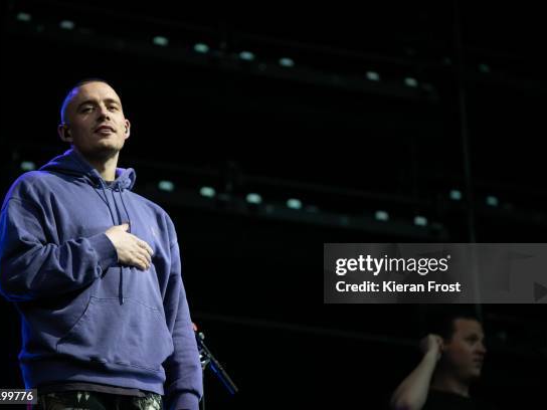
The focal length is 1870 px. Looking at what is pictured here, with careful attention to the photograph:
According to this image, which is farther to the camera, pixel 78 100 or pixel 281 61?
pixel 281 61

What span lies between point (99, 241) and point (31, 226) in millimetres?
172

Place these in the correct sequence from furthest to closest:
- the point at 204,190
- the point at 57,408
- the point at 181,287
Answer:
the point at 204,190
the point at 181,287
the point at 57,408

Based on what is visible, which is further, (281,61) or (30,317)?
(281,61)

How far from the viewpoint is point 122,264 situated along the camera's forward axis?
4206mm

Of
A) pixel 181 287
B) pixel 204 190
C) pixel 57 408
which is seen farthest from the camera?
pixel 204 190

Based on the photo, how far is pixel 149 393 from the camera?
410cm

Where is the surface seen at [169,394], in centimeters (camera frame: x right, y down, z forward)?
(-24, 44, 439)

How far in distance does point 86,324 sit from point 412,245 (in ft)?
28.7

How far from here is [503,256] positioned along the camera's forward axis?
41.3 ft

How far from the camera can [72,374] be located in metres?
3.91

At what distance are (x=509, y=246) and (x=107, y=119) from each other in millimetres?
8610

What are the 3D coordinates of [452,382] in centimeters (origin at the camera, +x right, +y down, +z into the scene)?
(78, 77, 812)

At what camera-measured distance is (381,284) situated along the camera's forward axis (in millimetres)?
12043

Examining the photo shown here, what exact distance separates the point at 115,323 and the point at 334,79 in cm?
917

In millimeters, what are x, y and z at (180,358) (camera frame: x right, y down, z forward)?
(-221, 365, 4456)

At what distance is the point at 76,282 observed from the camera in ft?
13.1

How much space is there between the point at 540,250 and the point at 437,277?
89 cm

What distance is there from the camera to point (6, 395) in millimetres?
4517

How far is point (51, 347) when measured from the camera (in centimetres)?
394

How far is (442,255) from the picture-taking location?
1245cm

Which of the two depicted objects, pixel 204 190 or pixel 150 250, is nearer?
pixel 150 250

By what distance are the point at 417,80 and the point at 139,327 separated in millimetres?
9737
